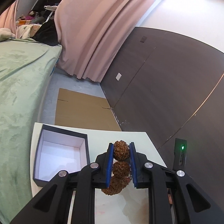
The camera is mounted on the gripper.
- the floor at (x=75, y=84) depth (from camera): 1.45 meters
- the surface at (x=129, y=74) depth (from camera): 1.20 meters
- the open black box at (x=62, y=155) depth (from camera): 0.22 meters
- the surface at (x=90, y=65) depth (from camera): 1.46 meters
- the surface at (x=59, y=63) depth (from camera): 1.30 meters
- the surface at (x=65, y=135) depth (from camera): 0.21 meters
